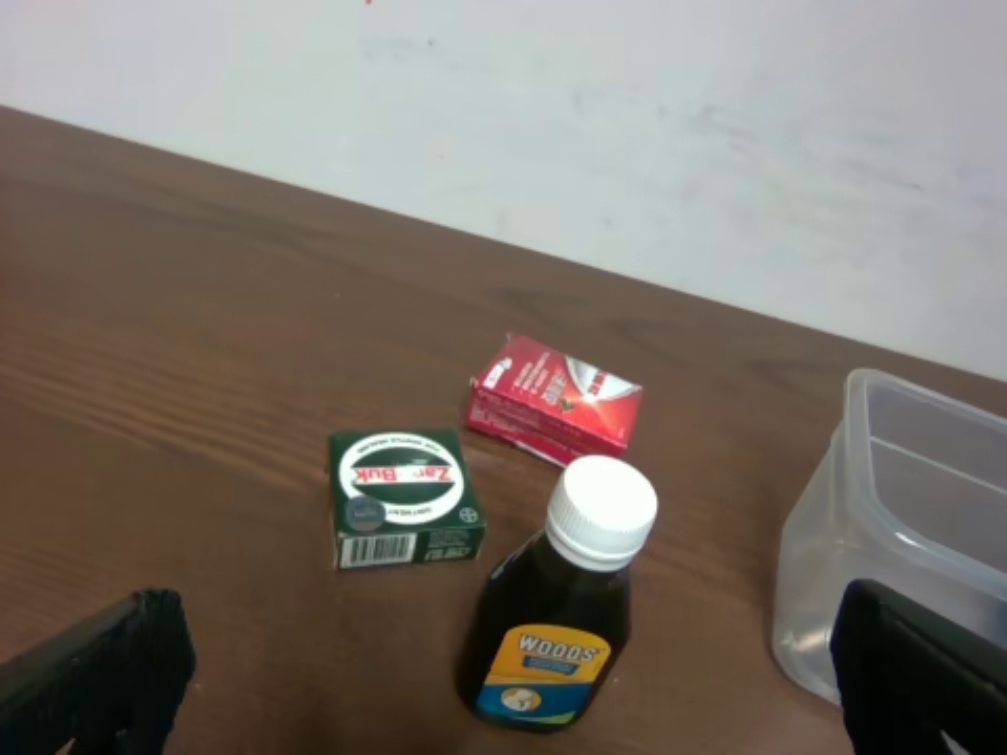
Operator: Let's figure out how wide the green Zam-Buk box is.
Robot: 6.2 cm
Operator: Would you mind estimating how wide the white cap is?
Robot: 2.8 cm
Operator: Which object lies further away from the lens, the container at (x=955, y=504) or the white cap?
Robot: the container
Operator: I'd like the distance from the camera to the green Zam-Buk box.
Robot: 28.7 cm
